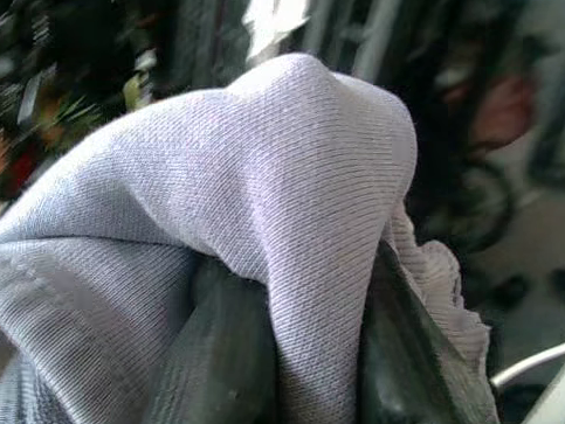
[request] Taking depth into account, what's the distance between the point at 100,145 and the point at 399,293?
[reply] roughly 2.3 inches
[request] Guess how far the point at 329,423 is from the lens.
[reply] roughly 2.4 inches
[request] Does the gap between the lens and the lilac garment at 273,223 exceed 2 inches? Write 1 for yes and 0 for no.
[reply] 1
